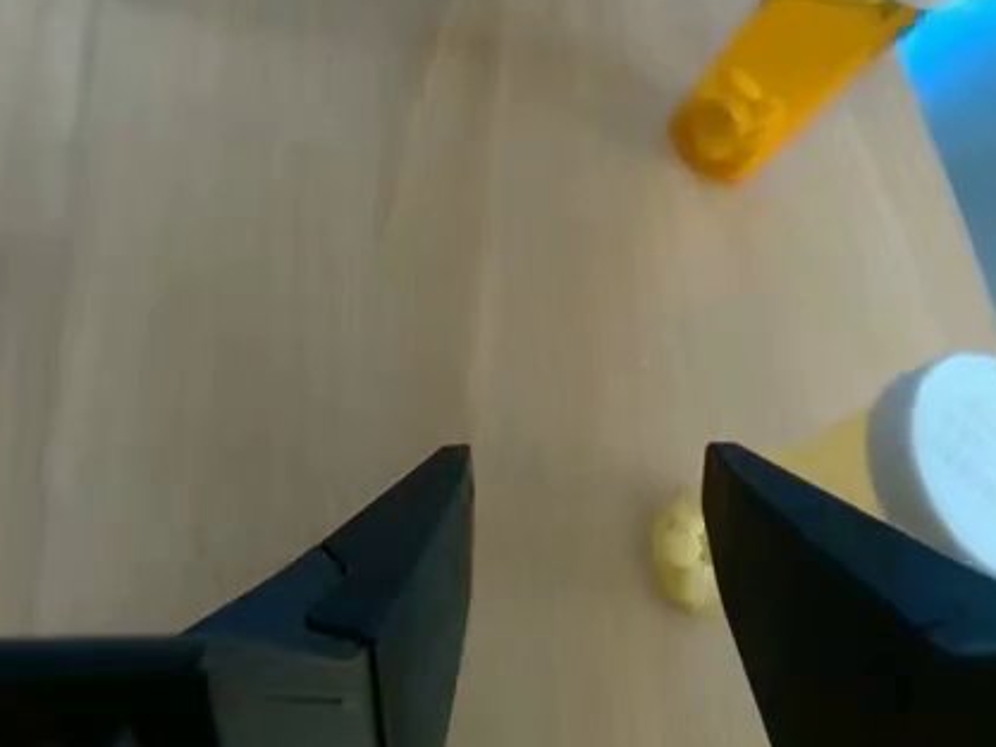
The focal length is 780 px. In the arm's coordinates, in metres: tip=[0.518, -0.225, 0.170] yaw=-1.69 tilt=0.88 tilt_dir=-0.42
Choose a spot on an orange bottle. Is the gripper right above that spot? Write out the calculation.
Orange bottle: pixel (798, 44)
Where the gripper would land: (544, 515)
Error right in the image ≈ 0.035 m
Error up in the image ≈ 0.081 m
Image right, in the arm's axes = (cos(yaw), sin(yaw)) = (cos(-1.69), sin(-1.69)) = (-0.119, -0.993)
Image up, in the arm's axes = (-sin(yaw), cos(yaw)) = (0.993, -0.119)
Move = error right × image right + error up × image up = 0.035 × (-0.119, -0.993) + 0.081 × (0.993, -0.119) = (0.076, -0.044) m
New position = tip + move = (0.518, -0.225) + (0.076, -0.044) = (0.594, -0.269) m
Length of the move = √(0.076² + (-0.044)²) = 0.088 m
Lined up (within 0.02 m)? 0.088 ≥ 0.02, so no
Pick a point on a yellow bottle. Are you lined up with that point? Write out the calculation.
Yellow bottle: pixel (944, 497)
Where the gripper would land: (544, 515)
Error right in the image ≈ 0.020 m
Error up in the image ≈ -0.012 m, after correcting for the viewing angle (in raw pixels, the point is above the landing spot)
Image right, in the arm's axes = (cos(yaw), sin(yaw)) = (cos(-1.69), sin(-1.69)) = (-0.119, -0.993)
Image up, in the arm's axes = (-sin(yaw), cos(yaw)) = (0.993, -0.119)
Move = error right × image right + error up × image up = 0.020 × (-0.119, -0.993) + (-0.012) × (0.993, -0.119) = (-0.014, -0.018) m
New position = tip + move = (0.518, -0.225) + (-0.014, -0.018) = (0.504, -0.243) m
Length of the move = √((-0.014)² + (-0.018)²) = 0.023 m
Lined up (within 0.02 m)? 0.023 ≥ 0.02, so no
